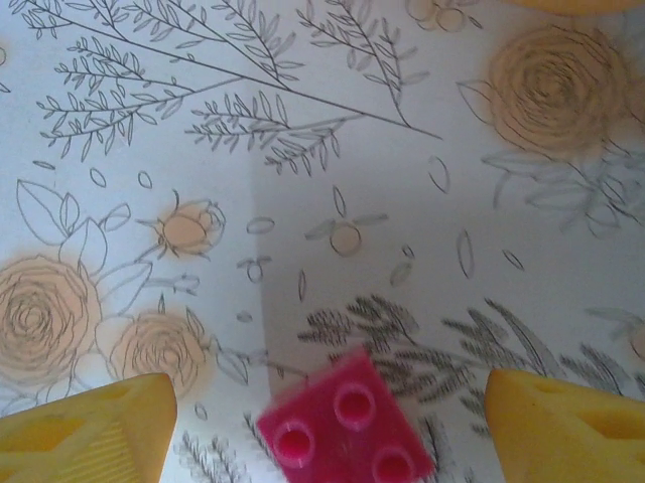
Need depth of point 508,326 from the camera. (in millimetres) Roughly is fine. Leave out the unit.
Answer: 111
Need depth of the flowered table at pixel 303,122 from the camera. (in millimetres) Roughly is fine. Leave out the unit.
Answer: 121
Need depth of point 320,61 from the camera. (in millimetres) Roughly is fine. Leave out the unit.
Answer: 123
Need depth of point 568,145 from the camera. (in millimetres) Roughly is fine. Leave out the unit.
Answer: 115
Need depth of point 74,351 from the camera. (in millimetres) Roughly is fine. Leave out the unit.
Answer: 118
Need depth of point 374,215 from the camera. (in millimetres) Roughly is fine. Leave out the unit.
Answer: 117
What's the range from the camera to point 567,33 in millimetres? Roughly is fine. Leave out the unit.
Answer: 119
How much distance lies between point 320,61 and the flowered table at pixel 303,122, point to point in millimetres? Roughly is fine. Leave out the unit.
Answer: 20
